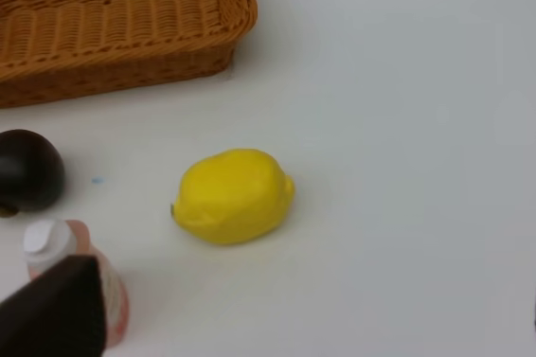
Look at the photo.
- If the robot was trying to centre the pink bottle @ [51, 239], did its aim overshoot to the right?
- yes
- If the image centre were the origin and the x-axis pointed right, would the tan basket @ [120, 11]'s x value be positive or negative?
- negative
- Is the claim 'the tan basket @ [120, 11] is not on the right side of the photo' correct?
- yes
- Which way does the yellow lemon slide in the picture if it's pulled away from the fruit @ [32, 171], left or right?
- right
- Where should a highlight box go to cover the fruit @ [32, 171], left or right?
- left
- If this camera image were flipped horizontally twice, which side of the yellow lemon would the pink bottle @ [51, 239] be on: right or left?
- left
